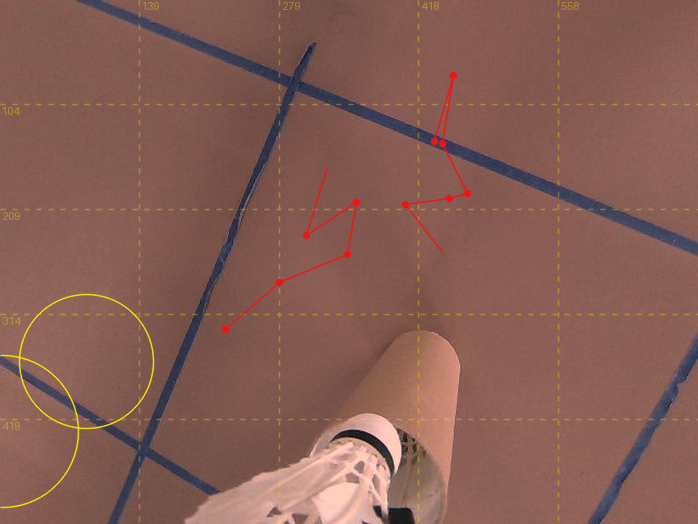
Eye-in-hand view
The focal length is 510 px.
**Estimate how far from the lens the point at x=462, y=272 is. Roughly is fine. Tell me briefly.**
Roughly 44 cm from the viewpoint.

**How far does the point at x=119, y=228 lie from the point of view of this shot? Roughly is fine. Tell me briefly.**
About 52 cm.

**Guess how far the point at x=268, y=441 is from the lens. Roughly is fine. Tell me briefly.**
It's 49 cm away.

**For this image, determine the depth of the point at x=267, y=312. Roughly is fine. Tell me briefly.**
Looks like 49 cm.

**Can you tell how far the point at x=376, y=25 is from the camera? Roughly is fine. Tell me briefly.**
Roughly 45 cm from the viewpoint.

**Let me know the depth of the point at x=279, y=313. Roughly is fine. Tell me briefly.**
Its depth is about 48 cm.

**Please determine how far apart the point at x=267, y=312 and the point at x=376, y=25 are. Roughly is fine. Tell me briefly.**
It comes to 28 cm.

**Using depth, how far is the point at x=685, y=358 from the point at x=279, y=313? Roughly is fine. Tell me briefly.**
roughly 34 cm

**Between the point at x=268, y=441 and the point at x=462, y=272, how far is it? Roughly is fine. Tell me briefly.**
Around 24 cm.

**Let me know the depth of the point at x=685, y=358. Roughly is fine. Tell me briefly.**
The camera is 40 cm from the point at x=685, y=358.

